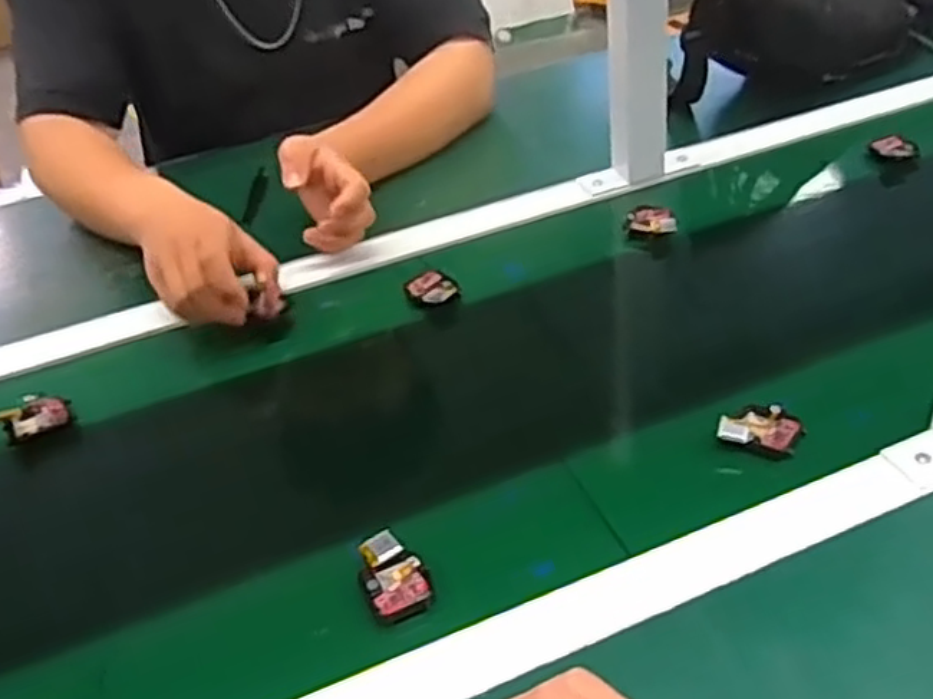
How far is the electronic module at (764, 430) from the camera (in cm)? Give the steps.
Endpoints: (720, 416), (799, 438)
Physical span ≈ 5.6 cm
Span in the image = √((799 − 720)² + (438 − 416)²) = 82 px
Focal length ≈ 890 px
Distance = focal length × physical span ÷ span in the image = 890 × 5.6 ÷ 82 = 60.8 cm
